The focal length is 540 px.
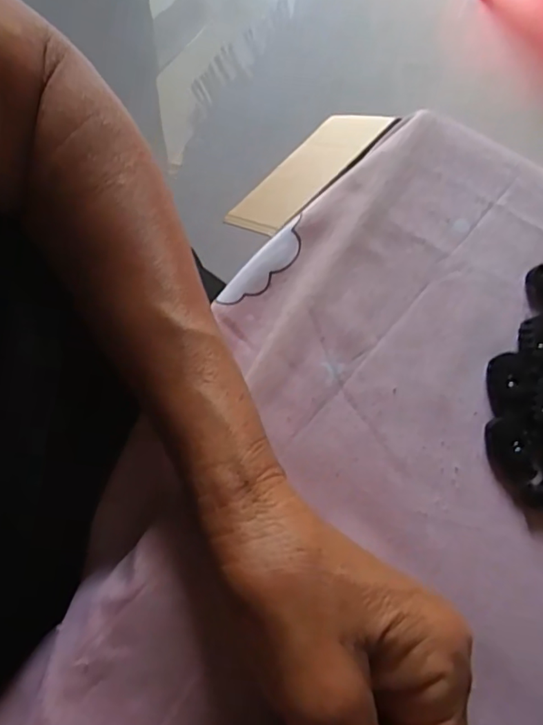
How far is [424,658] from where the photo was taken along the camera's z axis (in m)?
0.168

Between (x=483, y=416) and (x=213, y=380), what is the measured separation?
0.431 ft

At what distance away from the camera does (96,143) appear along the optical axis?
225mm

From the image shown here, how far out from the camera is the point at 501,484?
25.0cm

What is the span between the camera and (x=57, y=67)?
0.232 m

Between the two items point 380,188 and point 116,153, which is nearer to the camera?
point 116,153

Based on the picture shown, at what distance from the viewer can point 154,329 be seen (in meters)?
0.209

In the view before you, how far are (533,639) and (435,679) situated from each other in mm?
90

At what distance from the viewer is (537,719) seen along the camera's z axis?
0.226 meters

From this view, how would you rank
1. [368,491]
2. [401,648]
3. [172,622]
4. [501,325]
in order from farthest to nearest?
1. [501,325]
2. [368,491]
3. [172,622]
4. [401,648]

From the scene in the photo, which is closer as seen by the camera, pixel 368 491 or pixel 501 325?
pixel 368 491

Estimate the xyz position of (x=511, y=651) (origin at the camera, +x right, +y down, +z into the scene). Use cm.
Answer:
(9.7, 12.1, 23.1)

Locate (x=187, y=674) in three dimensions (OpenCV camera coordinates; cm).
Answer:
(-3.5, 12.8, 21.1)

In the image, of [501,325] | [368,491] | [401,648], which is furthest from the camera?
[501,325]

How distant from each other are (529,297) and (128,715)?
25.7cm

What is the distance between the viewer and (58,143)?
22.1 cm

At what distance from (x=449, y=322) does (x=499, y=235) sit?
0.053m

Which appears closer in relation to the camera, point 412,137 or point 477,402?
point 477,402

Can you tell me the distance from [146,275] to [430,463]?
148mm

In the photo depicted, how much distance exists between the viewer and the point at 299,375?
0.825 ft

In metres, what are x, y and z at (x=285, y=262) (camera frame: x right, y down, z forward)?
(0.005, -0.050, 0.284)

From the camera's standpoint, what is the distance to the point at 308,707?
153mm

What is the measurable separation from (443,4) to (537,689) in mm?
1167
